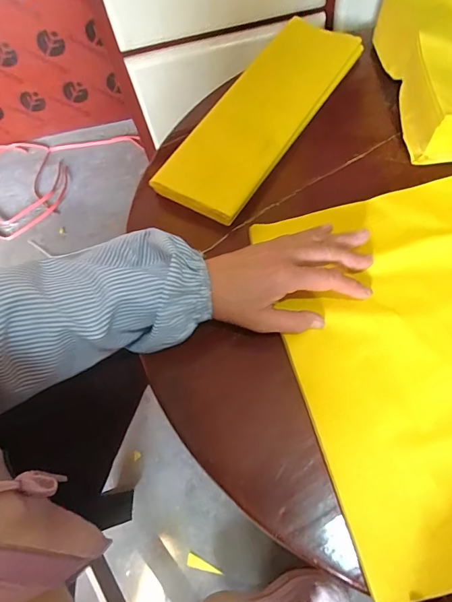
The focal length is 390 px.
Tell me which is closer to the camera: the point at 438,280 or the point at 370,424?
the point at 370,424

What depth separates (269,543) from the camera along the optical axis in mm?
732

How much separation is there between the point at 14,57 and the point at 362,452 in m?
1.292

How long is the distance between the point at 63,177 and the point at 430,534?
126.3 cm

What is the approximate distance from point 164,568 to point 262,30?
978 millimetres

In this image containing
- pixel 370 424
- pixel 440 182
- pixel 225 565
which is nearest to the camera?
pixel 370 424

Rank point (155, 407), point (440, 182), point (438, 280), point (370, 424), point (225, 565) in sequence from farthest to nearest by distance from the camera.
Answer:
point (155, 407) → point (225, 565) → point (440, 182) → point (438, 280) → point (370, 424)

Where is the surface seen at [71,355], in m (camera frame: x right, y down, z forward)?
(-0.132, 0.047, 0.332)

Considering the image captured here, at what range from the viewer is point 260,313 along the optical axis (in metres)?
0.354

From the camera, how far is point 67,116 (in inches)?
49.66

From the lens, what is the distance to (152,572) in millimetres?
746

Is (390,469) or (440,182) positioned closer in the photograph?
(390,469)

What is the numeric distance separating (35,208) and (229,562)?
3.501 feet

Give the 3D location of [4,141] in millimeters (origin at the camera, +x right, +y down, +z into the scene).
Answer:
(-745, -537, 1304)

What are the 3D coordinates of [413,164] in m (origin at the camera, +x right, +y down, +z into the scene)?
(0.228, -0.166, 0.471)

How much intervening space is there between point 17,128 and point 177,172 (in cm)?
108.9

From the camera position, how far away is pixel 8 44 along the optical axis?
3.384 ft

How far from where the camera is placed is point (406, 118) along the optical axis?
483 mm

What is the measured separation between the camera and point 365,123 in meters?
0.531

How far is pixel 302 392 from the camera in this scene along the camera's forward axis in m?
0.362

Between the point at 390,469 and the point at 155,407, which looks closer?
the point at 390,469

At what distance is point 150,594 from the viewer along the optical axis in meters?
0.728

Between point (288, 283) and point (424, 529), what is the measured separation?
0.223 metres
